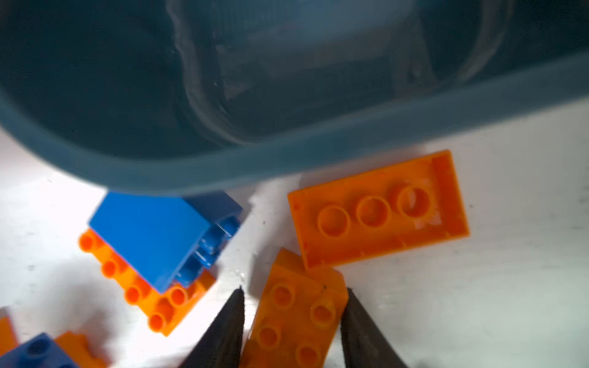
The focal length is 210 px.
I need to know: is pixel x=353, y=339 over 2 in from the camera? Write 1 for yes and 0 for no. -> 1
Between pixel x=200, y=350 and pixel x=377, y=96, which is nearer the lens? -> pixel x=200, y=350
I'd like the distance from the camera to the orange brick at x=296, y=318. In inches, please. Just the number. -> 3
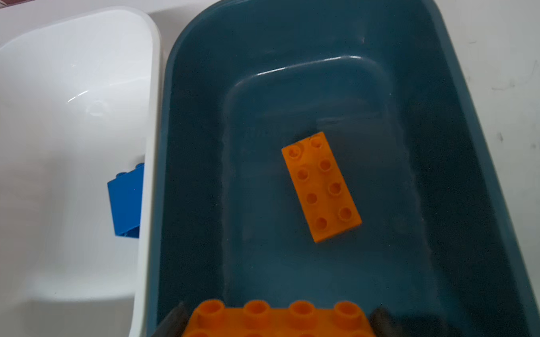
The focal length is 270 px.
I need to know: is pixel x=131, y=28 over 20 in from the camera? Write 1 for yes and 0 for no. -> 0
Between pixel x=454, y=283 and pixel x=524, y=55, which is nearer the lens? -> pixel x=454, y=283
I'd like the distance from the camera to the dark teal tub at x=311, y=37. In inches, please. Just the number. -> 8
